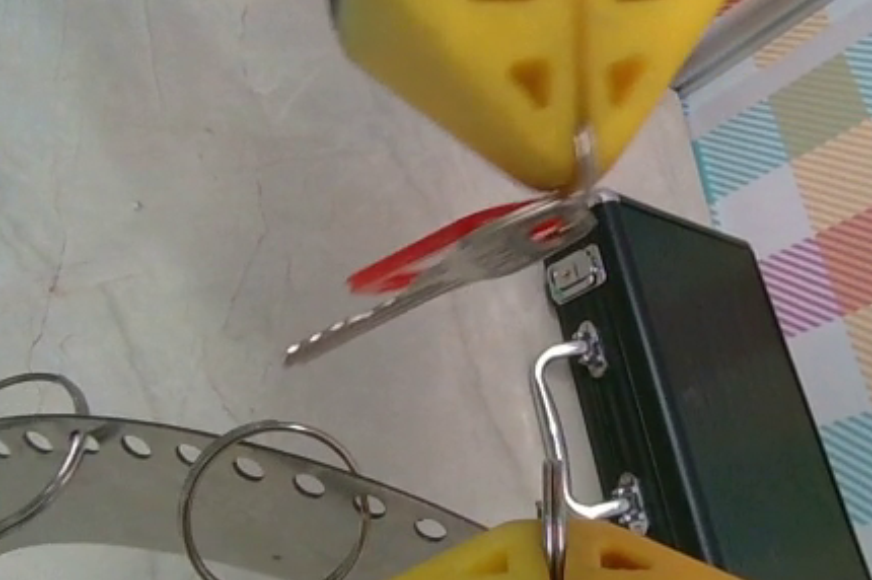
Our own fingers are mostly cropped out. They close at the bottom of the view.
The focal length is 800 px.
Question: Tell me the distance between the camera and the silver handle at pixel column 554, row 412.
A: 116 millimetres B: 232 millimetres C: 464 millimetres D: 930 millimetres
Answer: C

